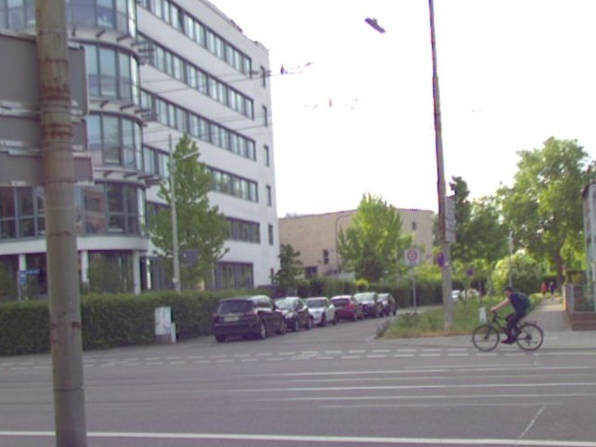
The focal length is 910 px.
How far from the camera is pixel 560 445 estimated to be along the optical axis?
32.5 feet

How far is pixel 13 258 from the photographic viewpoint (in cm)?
4155

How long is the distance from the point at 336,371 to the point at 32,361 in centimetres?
1439

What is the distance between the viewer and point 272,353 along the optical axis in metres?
28.3

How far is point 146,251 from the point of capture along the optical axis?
43.8 m

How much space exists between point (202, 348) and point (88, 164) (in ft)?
77.2

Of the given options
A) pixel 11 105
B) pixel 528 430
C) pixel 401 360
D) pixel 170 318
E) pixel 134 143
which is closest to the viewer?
pixel 11 105

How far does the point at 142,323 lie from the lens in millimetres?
33203

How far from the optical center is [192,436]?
1168 cm

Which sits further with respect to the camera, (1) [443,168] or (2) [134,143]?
(2) [134,143]

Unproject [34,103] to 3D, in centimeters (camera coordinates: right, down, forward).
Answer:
(-272, -119, 942)

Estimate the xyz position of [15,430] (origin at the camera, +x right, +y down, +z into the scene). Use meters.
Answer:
(-4.21, 2.97, 13.17)

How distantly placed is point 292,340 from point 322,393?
18608 millimetres

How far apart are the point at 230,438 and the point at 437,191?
818 inches

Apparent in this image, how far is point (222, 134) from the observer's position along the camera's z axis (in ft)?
212

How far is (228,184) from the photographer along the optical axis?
64.8 m

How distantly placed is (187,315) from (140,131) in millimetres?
12623

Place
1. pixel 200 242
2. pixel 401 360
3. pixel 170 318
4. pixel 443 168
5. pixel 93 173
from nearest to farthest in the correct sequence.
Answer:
pixel 93 173, pixel 401 360, pixel 443 168, pixel 170 318, pixel 200 242

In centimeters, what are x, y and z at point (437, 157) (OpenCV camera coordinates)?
(460, -211, 3106)

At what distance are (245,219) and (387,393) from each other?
52.8m

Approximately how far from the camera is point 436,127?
3119 centimetres

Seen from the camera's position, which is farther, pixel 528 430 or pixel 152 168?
pixel 152 168

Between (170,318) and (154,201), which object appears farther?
(154,201)
